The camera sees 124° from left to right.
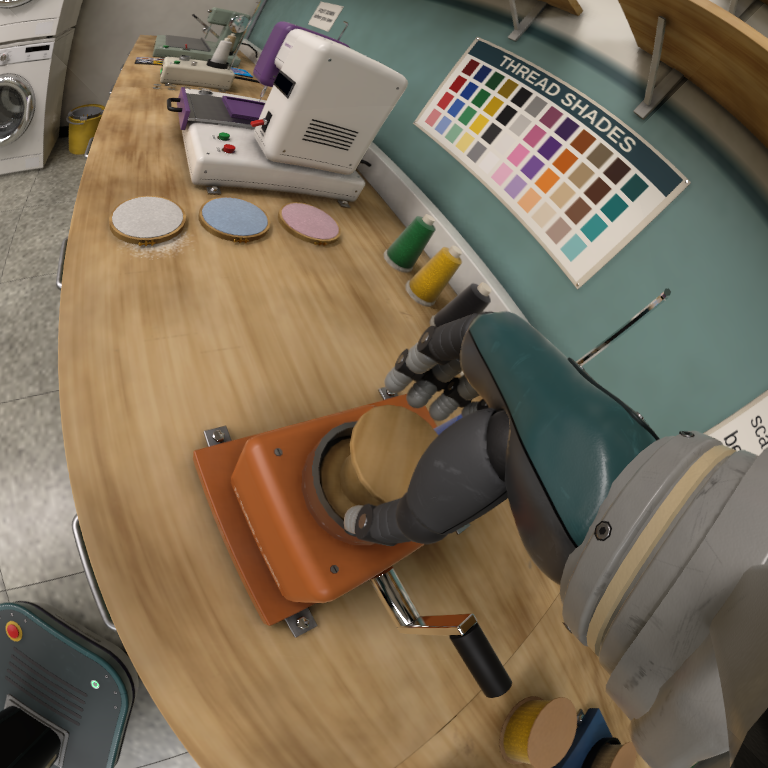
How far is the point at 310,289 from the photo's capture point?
0.483 m

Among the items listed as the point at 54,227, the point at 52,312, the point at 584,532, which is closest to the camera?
the point at 584,532

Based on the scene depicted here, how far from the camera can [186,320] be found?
0.352 metres

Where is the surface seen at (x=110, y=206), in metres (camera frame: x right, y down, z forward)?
(-0.405, -0.263, 0.366)

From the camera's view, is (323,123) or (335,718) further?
(323,123)

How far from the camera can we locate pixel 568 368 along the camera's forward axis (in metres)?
0.095

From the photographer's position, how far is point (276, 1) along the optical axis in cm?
112.3

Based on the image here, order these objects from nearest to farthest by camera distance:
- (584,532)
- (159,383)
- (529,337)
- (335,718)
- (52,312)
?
(584,532)
(529,337)
(335,718)
(159,383)
(52,312)

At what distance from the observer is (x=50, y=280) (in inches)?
38.10

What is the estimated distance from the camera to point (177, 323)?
13.55 inches

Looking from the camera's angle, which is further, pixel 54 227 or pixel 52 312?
pixel 54 227

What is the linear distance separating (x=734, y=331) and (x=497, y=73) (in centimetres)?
69.7

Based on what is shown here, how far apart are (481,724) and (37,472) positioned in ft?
4.089

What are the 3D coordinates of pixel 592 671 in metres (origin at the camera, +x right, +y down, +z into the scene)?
(0.324, 0.447, 0.352)

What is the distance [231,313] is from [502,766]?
64.4 centimetres

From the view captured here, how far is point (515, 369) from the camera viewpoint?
0.327 feet

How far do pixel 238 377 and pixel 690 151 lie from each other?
0.760 m

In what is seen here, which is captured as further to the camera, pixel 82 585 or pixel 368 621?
pixel 82 585

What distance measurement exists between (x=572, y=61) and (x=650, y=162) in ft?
0.902

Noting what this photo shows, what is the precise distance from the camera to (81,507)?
20.4cm

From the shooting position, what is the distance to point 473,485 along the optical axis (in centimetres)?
9.6

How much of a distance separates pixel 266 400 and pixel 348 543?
0.200 m

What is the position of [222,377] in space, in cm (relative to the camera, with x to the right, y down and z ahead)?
(-16.8, -0.7, 34.3)
